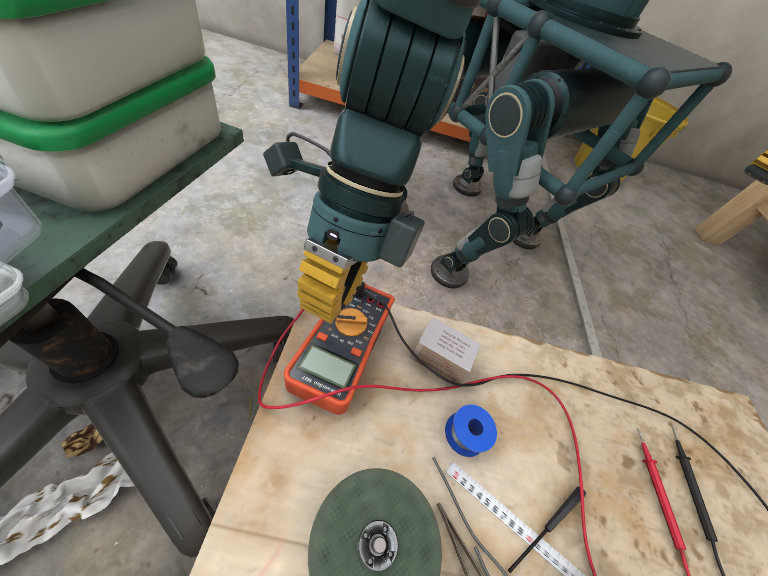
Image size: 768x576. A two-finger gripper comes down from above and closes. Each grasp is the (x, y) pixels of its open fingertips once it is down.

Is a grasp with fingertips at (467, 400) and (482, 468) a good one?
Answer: Yes

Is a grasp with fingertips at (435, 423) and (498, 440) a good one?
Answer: Yes

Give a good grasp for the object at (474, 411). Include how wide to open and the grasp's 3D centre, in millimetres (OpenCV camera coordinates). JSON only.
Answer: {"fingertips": [[450, 404], [486, 463]], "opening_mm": 72, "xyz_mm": [97, 169, 376]}

